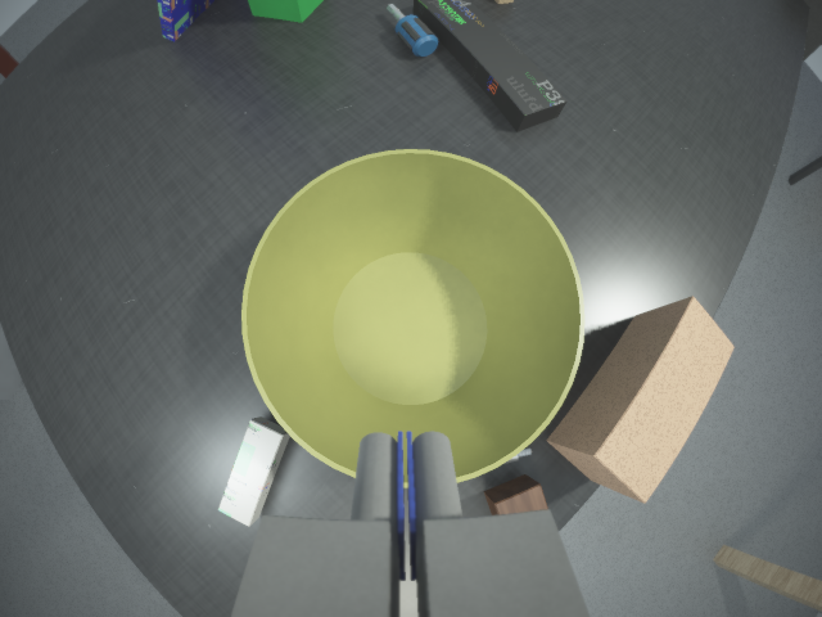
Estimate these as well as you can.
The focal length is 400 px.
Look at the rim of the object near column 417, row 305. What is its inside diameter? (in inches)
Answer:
7 in
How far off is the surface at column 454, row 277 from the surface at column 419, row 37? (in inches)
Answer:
9 in
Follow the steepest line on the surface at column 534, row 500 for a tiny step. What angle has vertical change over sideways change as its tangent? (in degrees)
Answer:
0°
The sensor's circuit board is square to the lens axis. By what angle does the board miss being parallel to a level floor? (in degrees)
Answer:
11°
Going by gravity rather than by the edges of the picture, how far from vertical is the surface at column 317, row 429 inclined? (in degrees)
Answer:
20°
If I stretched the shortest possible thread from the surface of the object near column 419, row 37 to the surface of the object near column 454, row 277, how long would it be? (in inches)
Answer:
7 in
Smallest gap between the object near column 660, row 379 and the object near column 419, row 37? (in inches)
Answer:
11 in
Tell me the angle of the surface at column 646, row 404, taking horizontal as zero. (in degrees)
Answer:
0°
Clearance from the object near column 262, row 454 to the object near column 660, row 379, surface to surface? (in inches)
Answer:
7 in
